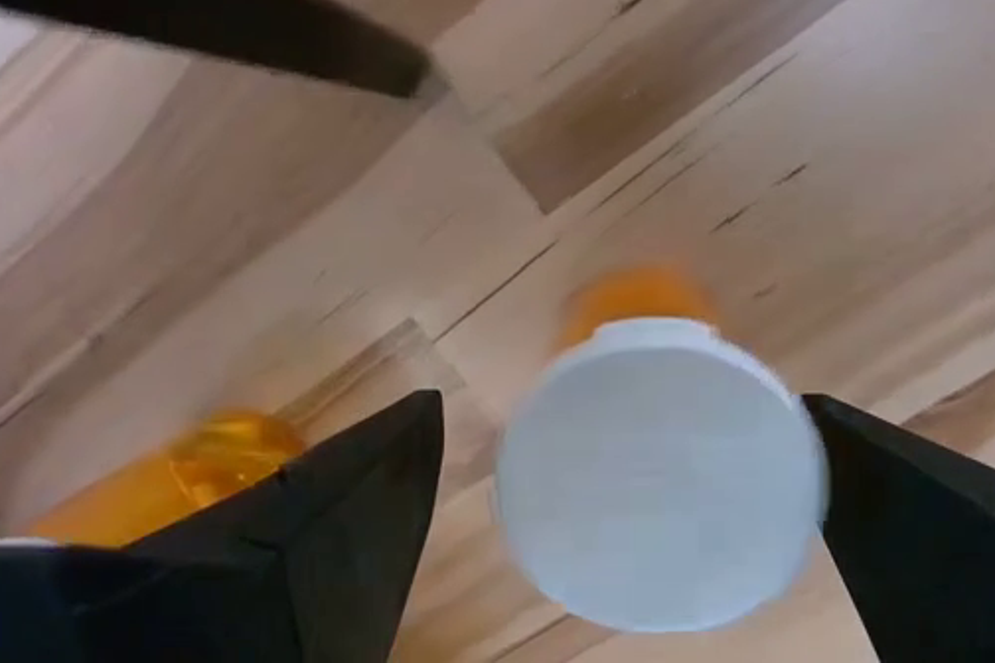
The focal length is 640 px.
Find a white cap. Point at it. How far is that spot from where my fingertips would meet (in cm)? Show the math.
Where the fingertips would meet: at (633, 425), depth: about 11.0 cm
White cap: at (654, 470), depth: about 9.0 cm
Forward = object depth - fingertip depth = 9.0 - 11.0 = -2.0 cm
Right of the fingertips: about 0.1 cm
Down from the fingertips: about 0.3 cm
Total distance = sqrt(forward^2 + right^2 + down^2) = sqrt((-2.0)^2 + 0.1^2 + 0.3^2) = 2.0 cm
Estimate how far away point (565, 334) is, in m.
0.157
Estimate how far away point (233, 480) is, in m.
0.162
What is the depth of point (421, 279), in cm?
15.6
